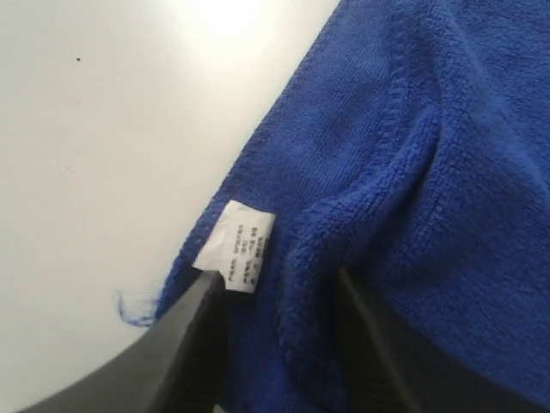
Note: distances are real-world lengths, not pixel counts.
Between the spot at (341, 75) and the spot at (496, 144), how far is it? Estimated: 5.9 centimeters.
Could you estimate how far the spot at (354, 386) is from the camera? The spot at (354, 386) sits about 9.7 centimeters away.
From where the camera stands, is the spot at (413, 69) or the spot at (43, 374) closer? Going with the spot at (43, 374).
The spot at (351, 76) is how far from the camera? 16.1 centimeters or so.
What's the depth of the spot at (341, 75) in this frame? 16.1 centimeters or so.
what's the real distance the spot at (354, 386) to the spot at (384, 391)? Just about 2.7 centimeters.
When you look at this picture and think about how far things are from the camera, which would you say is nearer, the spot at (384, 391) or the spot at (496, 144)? Pretty sure it's the spot at (384, 391).
